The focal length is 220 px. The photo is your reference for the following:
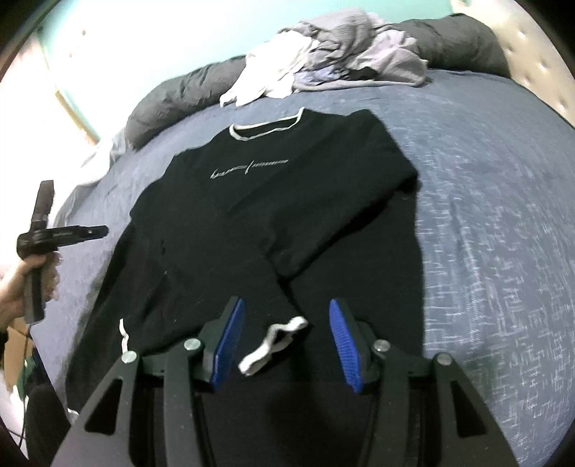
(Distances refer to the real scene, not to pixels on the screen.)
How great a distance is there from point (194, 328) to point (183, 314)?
0.021m

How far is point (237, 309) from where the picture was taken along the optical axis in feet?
0.351

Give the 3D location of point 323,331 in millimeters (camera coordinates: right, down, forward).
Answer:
(26, 61, 150)

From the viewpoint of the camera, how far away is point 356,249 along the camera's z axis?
181 millimetres

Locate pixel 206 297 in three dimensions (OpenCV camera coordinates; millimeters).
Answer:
(-74, 46, 188)

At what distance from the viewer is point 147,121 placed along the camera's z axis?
2.492 ft

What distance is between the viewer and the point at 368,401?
0.354ft

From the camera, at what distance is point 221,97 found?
671 millimetres

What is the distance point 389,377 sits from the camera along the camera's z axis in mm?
58

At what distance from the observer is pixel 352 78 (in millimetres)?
455

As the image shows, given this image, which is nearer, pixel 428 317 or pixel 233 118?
pixel 428 317

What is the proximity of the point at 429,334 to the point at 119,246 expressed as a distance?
1.438 feet

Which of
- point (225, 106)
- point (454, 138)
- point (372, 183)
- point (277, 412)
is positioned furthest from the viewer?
point (225, 106)

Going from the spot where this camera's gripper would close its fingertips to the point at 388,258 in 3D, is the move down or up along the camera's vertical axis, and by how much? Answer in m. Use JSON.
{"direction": "up", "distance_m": 0.027}

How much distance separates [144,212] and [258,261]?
0.906 feet

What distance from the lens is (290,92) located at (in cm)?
54.9

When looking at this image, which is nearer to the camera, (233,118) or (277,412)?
(277,412)

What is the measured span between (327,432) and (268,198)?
0.230 m

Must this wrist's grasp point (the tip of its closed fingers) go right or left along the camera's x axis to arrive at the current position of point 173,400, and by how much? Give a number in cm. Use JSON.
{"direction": "left", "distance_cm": 3.5}

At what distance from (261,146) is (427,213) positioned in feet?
0.922

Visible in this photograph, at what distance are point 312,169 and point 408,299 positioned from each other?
0.187m

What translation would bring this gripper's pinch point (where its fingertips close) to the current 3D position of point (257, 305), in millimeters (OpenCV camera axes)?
(-24, 7, 34)

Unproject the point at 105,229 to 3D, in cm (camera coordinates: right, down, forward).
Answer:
(-30.8, -3.0, 27.9)

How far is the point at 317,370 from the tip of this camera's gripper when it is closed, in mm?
52

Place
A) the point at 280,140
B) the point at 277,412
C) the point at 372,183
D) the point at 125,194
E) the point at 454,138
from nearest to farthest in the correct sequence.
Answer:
the point at 277,412 → the point at 372,183 → the point at 454,138 → the point at 280,140 → the point at 125,194

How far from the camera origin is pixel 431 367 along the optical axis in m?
0.062

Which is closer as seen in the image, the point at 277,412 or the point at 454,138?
the point at 277,412
